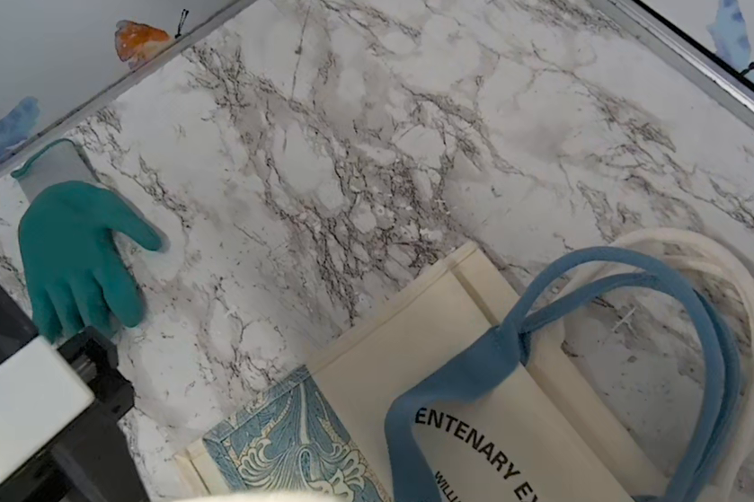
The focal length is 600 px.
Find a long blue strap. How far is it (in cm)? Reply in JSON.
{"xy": [483, 365], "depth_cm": 49.3}
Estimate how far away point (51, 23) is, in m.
0.629
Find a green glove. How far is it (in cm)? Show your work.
Location: (82, 286)
Edges: (24, 269), (161, 242)
Size in the image = √((161 - 24)² + (269 - 242)²) = 140 px
True size ≈ 12.8 cm
Depth = focal length × true size / size in the image = 600 × 12.8 / 140 = 54.9 cm
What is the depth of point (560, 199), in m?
0.573
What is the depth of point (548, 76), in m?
0.624
